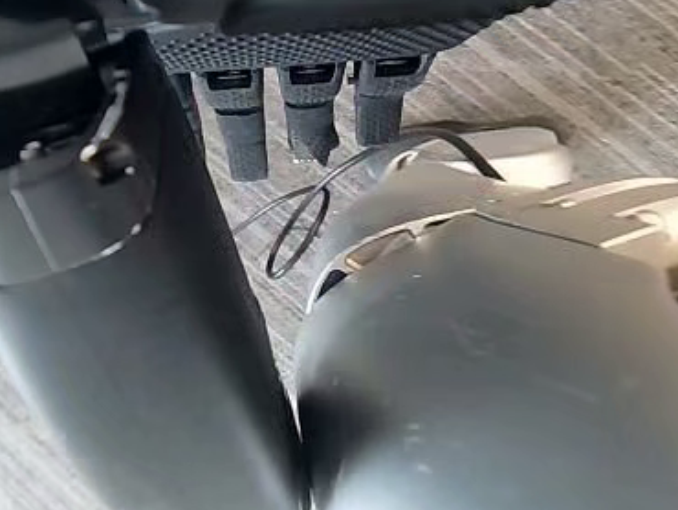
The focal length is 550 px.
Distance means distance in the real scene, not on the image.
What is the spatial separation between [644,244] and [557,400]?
0.155ft

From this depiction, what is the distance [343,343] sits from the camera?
11.2 cm

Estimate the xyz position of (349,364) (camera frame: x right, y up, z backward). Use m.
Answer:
(0.001, -0.020, -0.108)

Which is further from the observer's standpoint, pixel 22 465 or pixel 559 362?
pixel 22 465

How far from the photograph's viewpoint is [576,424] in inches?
3.27

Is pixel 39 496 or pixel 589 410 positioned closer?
pixel 589 410

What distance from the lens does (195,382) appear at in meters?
0.077

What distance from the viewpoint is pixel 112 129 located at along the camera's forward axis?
2.24 inches

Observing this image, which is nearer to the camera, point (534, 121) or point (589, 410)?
point (589, 410)

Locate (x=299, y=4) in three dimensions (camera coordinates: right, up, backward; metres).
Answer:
(-0.004, 0.027, -0.058)

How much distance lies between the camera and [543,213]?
0.138 metres

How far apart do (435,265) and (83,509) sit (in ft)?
3.008

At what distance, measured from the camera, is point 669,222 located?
5.10 inches

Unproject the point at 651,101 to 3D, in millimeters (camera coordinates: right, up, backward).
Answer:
(339, 172, -674)

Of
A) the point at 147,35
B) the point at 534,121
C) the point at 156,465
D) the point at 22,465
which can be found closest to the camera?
the point at 147,35

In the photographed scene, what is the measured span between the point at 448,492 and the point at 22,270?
6.1 centimetres

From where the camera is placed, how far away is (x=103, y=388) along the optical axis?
7.2cm

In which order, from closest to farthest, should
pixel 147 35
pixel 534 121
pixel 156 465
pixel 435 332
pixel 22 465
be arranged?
pixel 147 35
pixel 156 465
pixel 435 332
pixel 534 121
pixel 22 465

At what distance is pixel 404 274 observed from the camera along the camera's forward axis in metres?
0.124

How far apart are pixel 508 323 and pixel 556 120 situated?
644mm

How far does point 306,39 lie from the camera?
92 mm

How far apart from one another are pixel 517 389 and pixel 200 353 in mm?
47

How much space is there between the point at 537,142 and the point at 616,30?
0.465 ft
